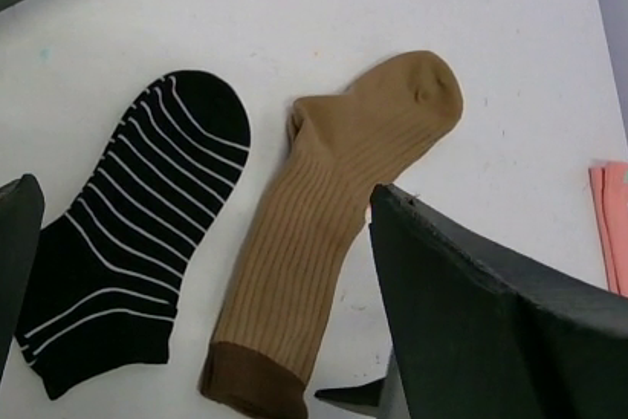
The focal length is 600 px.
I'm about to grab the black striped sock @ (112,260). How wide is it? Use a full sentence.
The black striped sock @ (112,260) is approximately 3.0 in in width.
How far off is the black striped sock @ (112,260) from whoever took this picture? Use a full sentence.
Along the camera's viewing axis, the black striped sock @ (112,260) is 12.6 in out.
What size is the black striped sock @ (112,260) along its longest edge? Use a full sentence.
Taking its longest dimension, the black striped sock @ (112,260) measures about 7.5 in.
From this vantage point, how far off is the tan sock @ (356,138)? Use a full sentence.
Seen from the camera, the tan sock @ (356,138) lies at a depth of 17.4 in.
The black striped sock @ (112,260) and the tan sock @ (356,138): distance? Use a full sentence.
In the real scene, the black striped sock @ (112,260) and the tan sock @ (356,138) are separated by 8.2 in, point to point.
